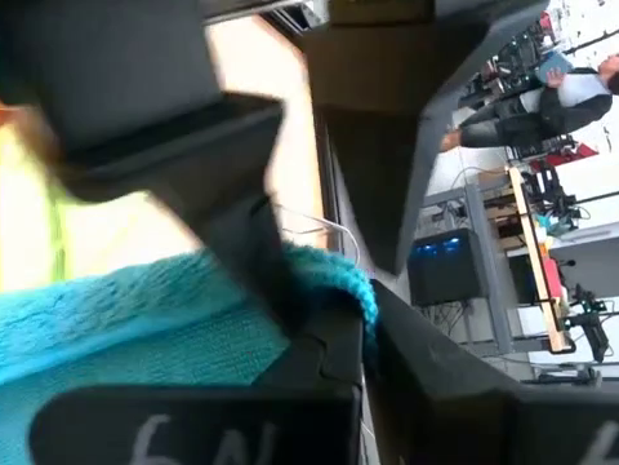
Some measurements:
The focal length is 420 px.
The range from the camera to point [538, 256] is 279.4 cm.
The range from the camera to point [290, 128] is 61.1 cm.
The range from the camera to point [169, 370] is 10.9 cm.
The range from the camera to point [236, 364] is 10.5 cm.
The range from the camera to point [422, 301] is 302.1 cm.
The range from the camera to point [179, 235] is 40.4 cm.
